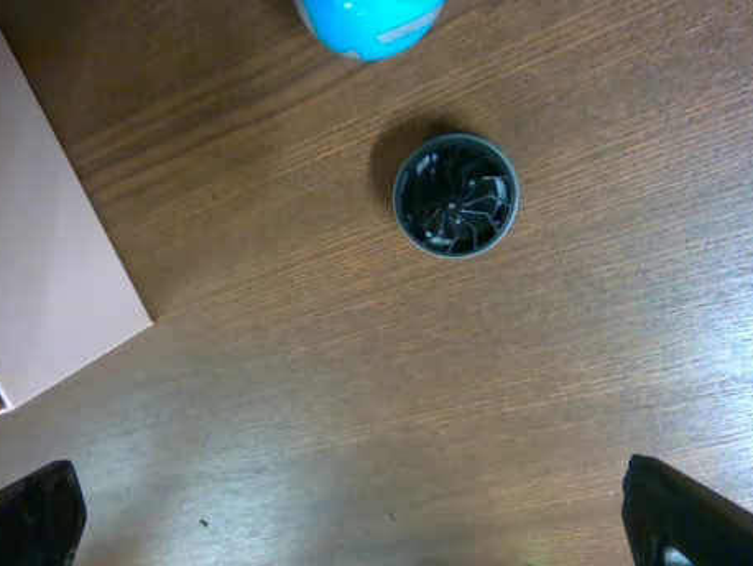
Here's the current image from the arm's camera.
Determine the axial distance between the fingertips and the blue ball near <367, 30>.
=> 146 millimeters
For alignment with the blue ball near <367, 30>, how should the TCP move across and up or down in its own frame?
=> right: 10 millimeters / up: 78 millimeters
